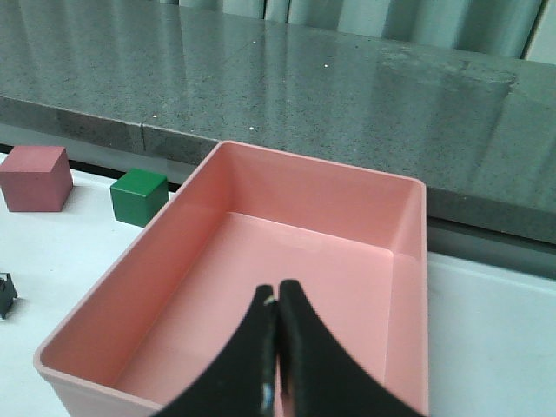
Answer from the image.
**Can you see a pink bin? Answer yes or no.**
yes

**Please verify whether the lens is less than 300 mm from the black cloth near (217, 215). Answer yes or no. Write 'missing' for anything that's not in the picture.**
missing

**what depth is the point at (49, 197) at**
515 mm

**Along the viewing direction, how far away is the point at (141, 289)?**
362 mm

